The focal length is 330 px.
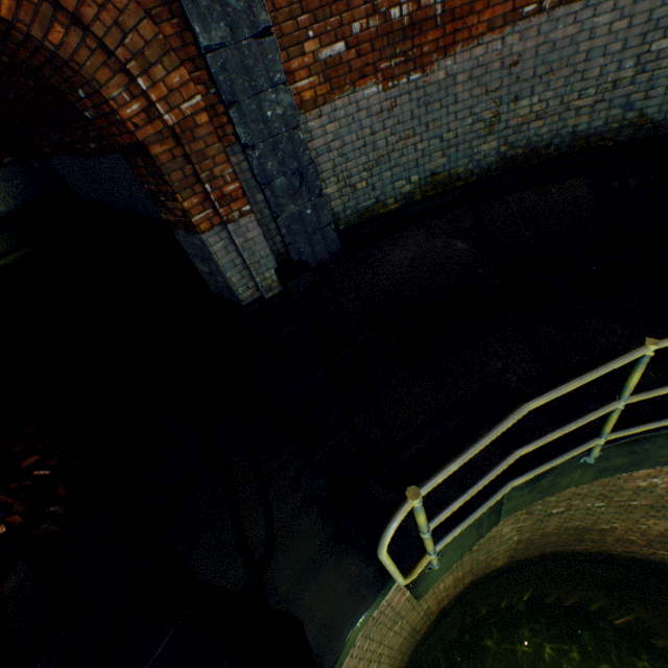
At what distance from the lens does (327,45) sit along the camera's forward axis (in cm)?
335

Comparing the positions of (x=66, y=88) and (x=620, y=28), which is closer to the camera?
(x=66, y=88)

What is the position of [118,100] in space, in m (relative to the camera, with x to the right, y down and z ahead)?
(-1.89, -2.05, 2.94)

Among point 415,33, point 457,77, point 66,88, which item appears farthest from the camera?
point 457,77

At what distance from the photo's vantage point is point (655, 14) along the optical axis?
3393 mm

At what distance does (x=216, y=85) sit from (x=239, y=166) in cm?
74

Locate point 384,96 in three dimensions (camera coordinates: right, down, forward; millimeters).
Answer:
(570, -2676, 3764)

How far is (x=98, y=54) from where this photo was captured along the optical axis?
2.73 metres

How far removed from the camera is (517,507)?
289 cm

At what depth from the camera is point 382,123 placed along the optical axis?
3930 millimetres

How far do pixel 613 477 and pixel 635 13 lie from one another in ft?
16.3

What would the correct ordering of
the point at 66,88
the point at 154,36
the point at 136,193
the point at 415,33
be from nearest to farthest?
the point at 154,36 < the point at 66,88 < the point at 415,33 < the point at 136,193

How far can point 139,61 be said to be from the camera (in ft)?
9.11

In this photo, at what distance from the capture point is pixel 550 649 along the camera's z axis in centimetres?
916

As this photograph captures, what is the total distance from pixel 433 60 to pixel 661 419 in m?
3.98

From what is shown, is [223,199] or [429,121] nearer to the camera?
[223,199]

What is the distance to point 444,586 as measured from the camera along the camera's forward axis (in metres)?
5.02

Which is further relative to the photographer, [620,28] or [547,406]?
[620,28]

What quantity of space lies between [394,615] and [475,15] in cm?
654

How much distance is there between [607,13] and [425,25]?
1871 mm

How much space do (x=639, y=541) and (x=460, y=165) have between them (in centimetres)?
638

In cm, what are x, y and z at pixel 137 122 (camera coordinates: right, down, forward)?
(-181, -194, 307)

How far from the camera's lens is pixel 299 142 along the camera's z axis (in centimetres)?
360
